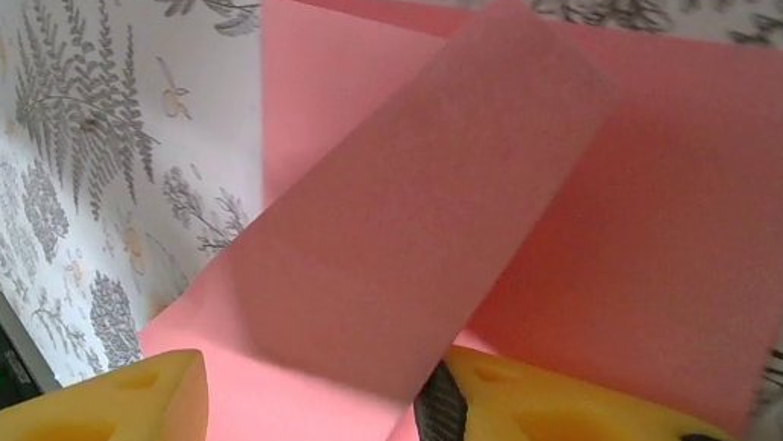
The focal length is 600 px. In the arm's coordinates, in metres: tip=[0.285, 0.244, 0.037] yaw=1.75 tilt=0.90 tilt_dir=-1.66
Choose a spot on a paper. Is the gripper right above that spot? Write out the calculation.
Paper: at (456, 239)
Spot straight below the gripper: (316, 373)
Gap right in the image: about 0.016 m
Gap up in the image: about 0.023 m
Image right, in the arm's axes = (cos(yaw), sin(yaw)) = (cos(1.75), sin(1.75)) = (-0.178, 0.984)
Image up, in the arm's axes = (-sin(yaw), cos(yaw)) = (-0.984, -0.178)
Move = gap right * image right + gap up * image up = 0.016 * (-0.178, 0.984) + 0.023 * (-0.984, -0.178) = (-0.025, 0.012) m
Goal = tip + move = (0.285, 0.244) + (-0.025, 0.012) = (0.260, 0.256) m
Length of the move = sqrt((-0.025)^2 + 0.012^2) = 0.028 m
Lined up (within 0.02 m)? 0.028 >= 0.02, so no
